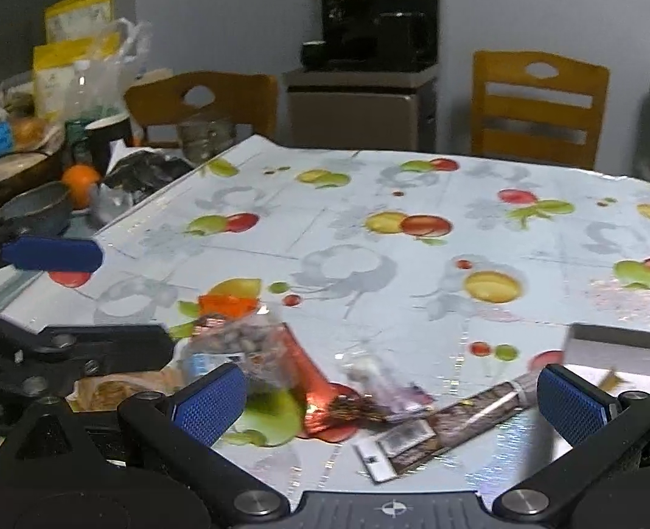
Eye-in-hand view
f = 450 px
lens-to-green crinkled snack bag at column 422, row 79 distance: no green crinkled snack bag in this image
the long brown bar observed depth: 25.7cm
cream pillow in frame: no
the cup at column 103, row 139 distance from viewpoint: 66.6cm
